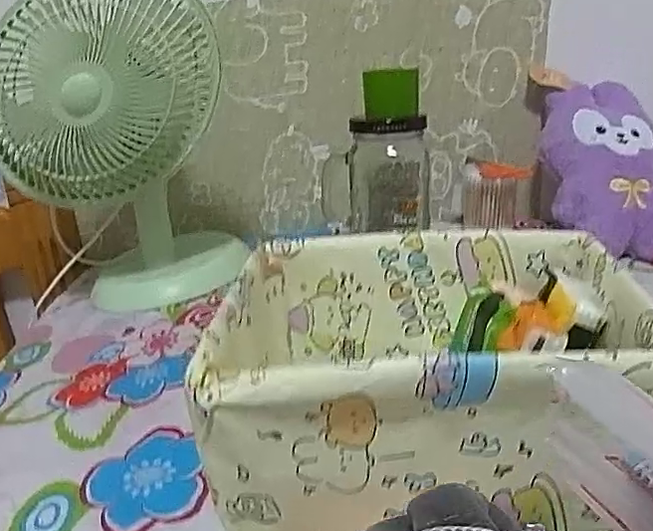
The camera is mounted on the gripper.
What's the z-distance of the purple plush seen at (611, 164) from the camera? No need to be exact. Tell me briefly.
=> The camera is 57 cm from the purple plush seen at (611, 164).
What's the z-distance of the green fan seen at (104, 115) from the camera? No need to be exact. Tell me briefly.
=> The camera is 47 cm from the green fan seen at (104, 115).
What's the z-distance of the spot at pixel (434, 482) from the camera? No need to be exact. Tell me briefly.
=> The camera is 23 cm from the spot at pixel (434, 482).
